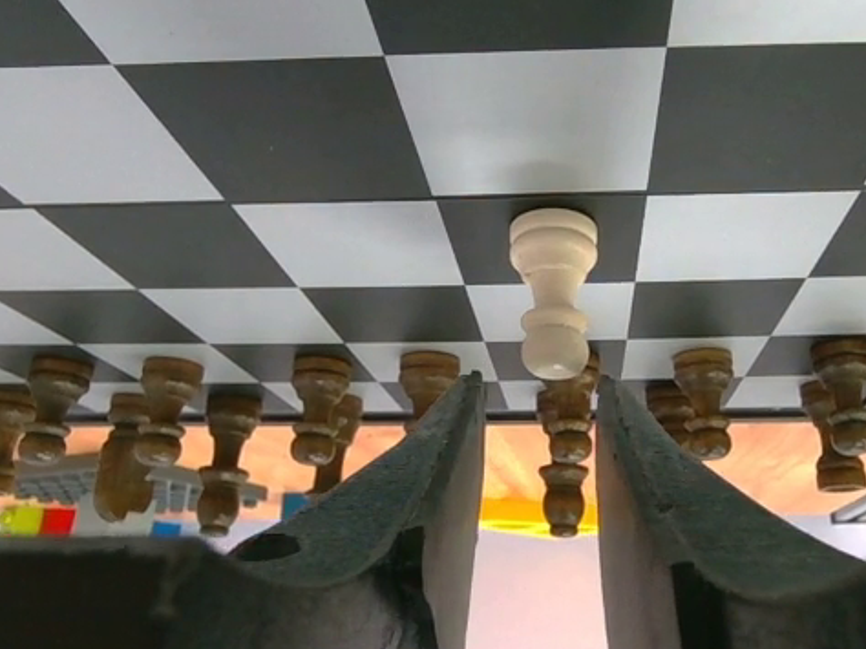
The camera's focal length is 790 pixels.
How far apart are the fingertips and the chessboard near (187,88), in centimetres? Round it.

8

